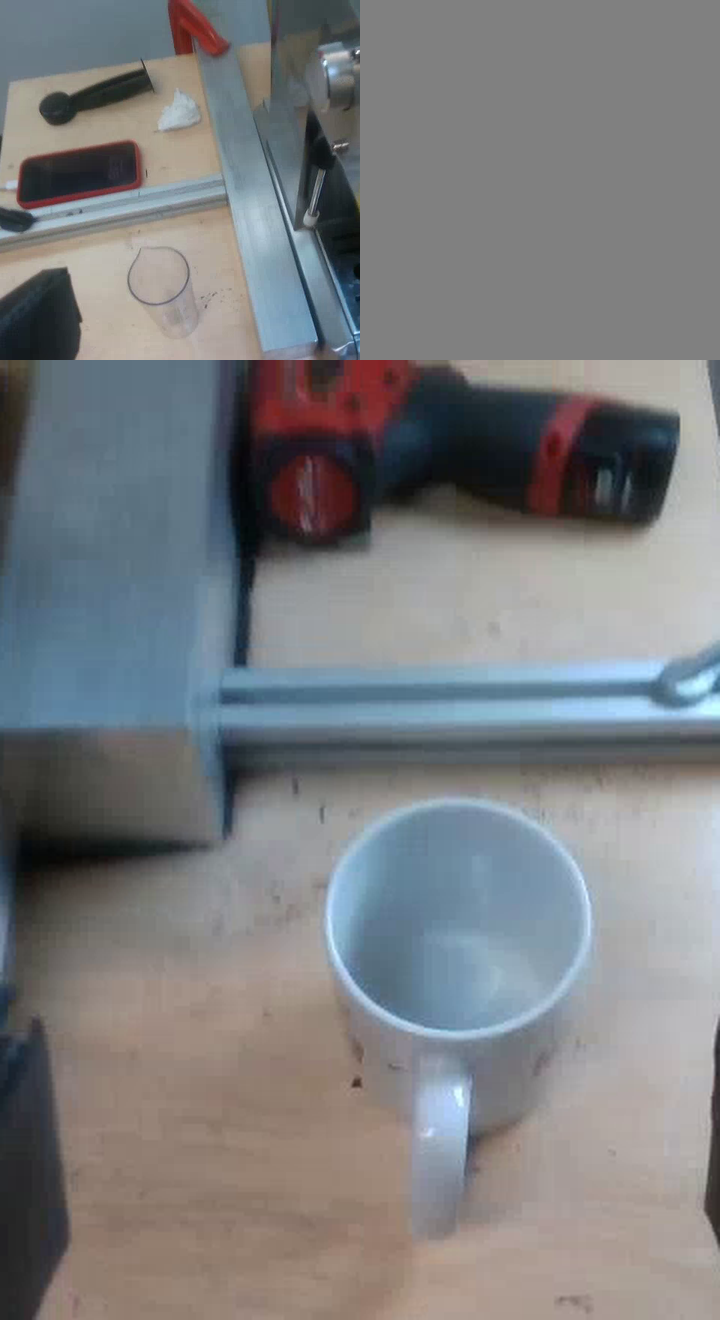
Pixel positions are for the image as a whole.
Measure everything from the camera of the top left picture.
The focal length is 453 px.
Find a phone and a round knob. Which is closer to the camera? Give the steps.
Phone: at (79, 172), depth: about 56.5 cm
Round knob: at (340, 78), depth: about 25.0 cm
Comparison: 25.0 < 56.5
Closer: round knob
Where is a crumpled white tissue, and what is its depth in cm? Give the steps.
Pixel: (178, 112)
Opposite edges: (171, 129), (192, 98)
Size in pixels = sqrt((192 - 171)^2 + (129 - 98)^2) = 37 px
Actual size: about 5.1 cm
Depth = focal length * actual size / size in pixels = 453 * 5.1 / 37 = 62.4 cm
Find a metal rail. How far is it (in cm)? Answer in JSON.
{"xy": [244, 188], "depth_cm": 50.0}
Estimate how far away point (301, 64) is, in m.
0.347
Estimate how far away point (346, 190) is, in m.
0.420
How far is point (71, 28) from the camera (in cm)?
114.0
